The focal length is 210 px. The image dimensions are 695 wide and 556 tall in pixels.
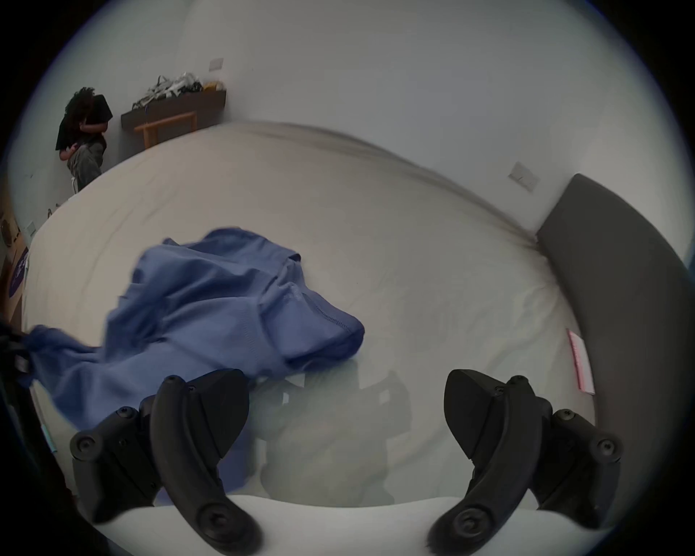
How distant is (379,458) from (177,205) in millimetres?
544

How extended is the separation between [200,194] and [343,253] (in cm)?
35.9

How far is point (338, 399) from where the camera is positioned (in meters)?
0.19

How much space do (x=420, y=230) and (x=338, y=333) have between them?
13.39 inches

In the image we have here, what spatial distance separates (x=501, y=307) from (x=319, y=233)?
40.2cm

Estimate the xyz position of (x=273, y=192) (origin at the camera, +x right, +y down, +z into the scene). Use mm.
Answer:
(-168, -192, 417)

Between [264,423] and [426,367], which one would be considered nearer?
[264,423]

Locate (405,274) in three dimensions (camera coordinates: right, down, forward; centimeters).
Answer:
(9.8, -0.6, 33.8)

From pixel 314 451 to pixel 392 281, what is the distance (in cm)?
25.7

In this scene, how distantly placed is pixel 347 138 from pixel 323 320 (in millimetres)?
1087

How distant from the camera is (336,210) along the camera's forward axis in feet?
1.38

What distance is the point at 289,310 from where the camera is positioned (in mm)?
230

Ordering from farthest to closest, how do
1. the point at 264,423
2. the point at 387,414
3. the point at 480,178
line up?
the point at 480,178, the point at 387,414, the point at 264,423

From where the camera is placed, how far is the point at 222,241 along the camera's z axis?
0.985ft

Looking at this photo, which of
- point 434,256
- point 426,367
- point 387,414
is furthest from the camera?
point 434,256

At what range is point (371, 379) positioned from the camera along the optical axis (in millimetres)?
210

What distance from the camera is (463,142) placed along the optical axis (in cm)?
77.9

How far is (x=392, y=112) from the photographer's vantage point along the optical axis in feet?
2.65

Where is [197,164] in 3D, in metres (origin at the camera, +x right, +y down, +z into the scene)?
(-0.470, -0.357, 0.463)

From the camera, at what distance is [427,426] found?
0.18m

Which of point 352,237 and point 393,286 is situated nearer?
point 393,286

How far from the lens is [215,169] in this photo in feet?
1.48

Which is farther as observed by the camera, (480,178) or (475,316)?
(480,178)
